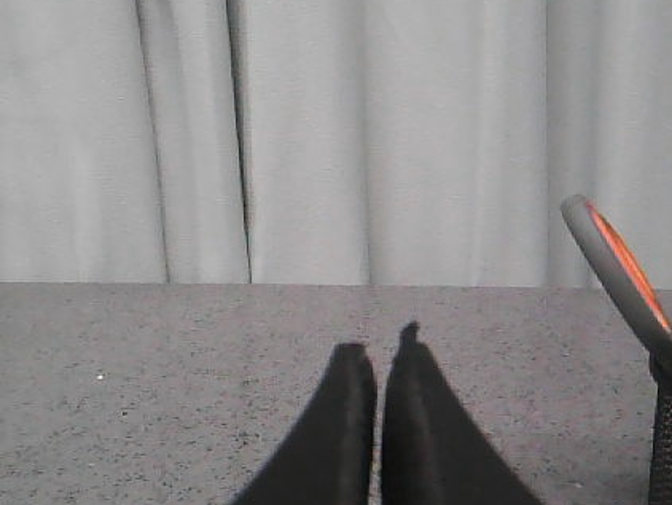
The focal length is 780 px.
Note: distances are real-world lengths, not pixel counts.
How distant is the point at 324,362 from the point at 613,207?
29.7 centimetres

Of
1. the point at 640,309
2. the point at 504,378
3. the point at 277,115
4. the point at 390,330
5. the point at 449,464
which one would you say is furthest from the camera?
the point at 277,115

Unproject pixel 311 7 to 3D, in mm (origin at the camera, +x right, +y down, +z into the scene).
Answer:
(-20, -199, 625)

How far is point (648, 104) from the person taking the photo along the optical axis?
642mm

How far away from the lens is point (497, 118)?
2.101 ft

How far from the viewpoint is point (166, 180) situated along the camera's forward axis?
0.692 metres

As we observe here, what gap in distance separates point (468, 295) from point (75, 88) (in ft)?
1.226

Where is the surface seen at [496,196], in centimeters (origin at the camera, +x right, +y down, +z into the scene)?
(13.7, -4.8, 66.6)

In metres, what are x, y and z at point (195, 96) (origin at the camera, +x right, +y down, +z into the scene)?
(-0.117, -0.130, 0.651)

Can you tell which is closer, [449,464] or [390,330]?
[449,464]

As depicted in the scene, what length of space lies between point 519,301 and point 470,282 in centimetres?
5.7

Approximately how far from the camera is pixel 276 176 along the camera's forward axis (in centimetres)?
67.2

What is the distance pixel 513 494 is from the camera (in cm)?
7.7

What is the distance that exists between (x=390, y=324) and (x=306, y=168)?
15.3cm

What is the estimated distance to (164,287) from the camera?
69.9cm

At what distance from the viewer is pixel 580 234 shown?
12.53 inches

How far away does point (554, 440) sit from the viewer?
460mm

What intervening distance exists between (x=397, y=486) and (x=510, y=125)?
58.2cm

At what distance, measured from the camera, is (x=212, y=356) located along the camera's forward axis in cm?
57.2

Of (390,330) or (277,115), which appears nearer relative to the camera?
(390,330)

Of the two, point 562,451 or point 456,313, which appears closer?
point 562,451

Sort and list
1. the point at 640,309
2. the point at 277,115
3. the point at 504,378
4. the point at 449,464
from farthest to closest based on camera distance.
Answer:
1. the point at 277,115
2. the point at 504,378
3. the point at 640,309
4. the point at 449,464

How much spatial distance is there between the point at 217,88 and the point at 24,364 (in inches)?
9.94
